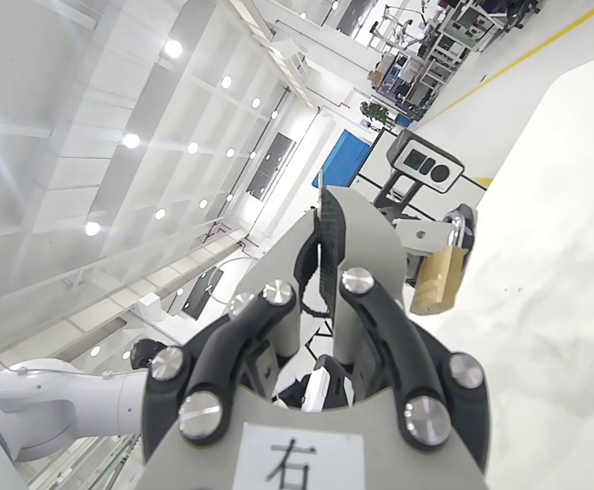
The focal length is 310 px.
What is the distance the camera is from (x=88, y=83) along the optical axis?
3135 mm

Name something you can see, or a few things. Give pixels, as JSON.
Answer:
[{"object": "silver shackle", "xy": [455, 225]}]

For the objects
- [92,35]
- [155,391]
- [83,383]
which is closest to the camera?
[155,391]

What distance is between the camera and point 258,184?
24.869ft

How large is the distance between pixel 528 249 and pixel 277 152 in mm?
7372

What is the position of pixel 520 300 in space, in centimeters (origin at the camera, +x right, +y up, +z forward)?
(25.8, -6.4, 35.2)

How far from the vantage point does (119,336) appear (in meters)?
6.227

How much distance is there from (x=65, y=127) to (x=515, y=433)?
443.0cm

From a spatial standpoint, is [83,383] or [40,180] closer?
[83,383]

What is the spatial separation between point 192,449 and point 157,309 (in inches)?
279.15

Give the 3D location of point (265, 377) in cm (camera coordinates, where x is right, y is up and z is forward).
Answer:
(-1.0, -4.4, 10.7)

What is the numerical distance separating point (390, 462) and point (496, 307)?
1.293 feet

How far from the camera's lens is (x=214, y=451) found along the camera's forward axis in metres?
0.072

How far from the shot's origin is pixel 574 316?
27.5 cm

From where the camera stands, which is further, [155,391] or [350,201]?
[350,201]

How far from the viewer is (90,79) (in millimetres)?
3126

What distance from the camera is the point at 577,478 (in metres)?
0.210

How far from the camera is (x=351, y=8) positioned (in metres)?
6.360
